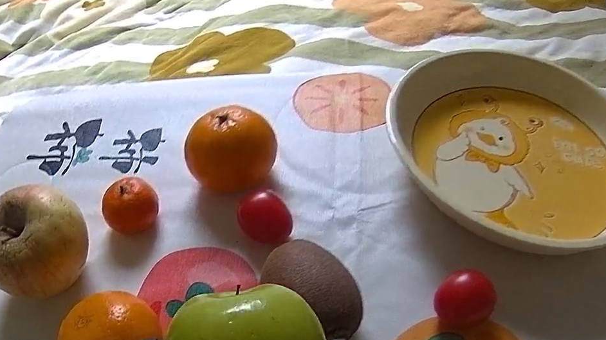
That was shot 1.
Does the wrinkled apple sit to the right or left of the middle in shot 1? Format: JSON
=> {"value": "left"}
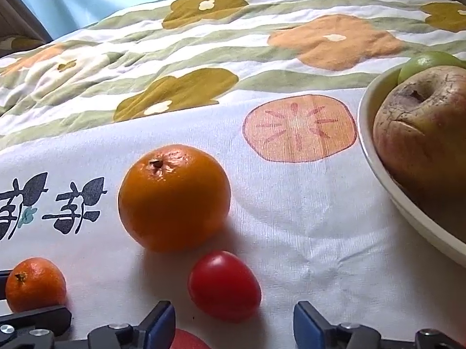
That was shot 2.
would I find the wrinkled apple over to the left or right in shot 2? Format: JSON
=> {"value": "right"}
